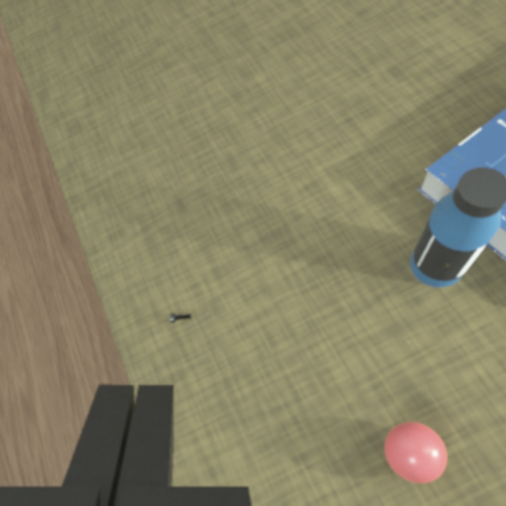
> How far forward is the bolt seen at (179,316), measured from the fingertips along where the gripper points?
About 31.5 centimetres.
> How far apart sideways are the gripper tips and the bottle seen at (460,227), and in what direction?
Right: 19.4 centimetres.
> Checking alignment with the ball seen at (415,452): does the arm go left or right?
Right.
> Along the approach direction, how far is the ball seen at (415,452) past the fingertips?
About 18.4 centimetres.
> By how much, and which way, is the bolt seen at (179,316) off to the side of the gripper?
Right: 0.3 centimetres.
> The point at (227,386) or the point at (480,302) — which is the hand nearer to?
The point at (227,386).
> Determine whether the point at (220,312) is positioned to the right of the gripper in the frame.
Yes.
